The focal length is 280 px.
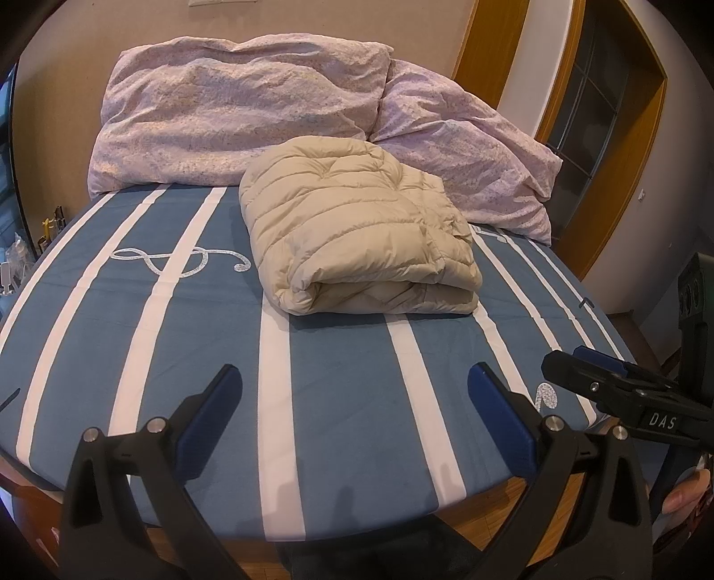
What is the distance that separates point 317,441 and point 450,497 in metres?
0.122

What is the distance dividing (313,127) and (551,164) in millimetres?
682

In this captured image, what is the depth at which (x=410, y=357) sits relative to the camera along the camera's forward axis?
0.272 meters

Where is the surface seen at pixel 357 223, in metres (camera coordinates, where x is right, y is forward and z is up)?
(0.002, 0.265, 0.067)

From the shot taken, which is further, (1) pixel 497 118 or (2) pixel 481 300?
(1) pixel 497 118

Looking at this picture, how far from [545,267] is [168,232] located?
2.537ft

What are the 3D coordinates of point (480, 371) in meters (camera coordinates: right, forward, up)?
(0.050, 0.098, -0.032)

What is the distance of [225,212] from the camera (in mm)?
398

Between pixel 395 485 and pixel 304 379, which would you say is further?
pixel 304 379

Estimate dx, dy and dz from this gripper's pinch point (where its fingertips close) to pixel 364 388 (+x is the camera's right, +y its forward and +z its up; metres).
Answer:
(0.008, 0.105, -0.052)

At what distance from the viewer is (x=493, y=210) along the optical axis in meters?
0.593

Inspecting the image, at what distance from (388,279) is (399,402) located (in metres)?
0.117

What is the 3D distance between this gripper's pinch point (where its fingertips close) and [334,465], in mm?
109

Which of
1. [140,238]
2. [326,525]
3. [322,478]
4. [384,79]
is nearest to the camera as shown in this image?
[326,525]

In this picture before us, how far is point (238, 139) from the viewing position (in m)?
0.434

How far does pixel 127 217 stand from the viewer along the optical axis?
1.092 ft

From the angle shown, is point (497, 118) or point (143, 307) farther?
point (497, 118)

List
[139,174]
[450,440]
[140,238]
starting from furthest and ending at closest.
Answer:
[139,174] > [140,238] > [450,440]

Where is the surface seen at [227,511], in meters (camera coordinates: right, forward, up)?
(-0.089, 0.129, -0.153)

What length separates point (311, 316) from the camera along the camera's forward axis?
0.930ft

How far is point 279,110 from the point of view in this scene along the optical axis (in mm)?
427

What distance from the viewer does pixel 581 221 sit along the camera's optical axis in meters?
1.257

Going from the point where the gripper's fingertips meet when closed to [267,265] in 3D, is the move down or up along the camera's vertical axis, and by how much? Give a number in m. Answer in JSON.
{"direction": "up", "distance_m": 0.062}

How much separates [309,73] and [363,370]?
529 millimetres

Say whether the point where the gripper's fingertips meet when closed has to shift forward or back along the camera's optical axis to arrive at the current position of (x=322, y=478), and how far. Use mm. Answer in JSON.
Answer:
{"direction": "forward", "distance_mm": 37}

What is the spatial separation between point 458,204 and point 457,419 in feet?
1.658

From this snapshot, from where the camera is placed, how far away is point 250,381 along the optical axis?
0.213 meters
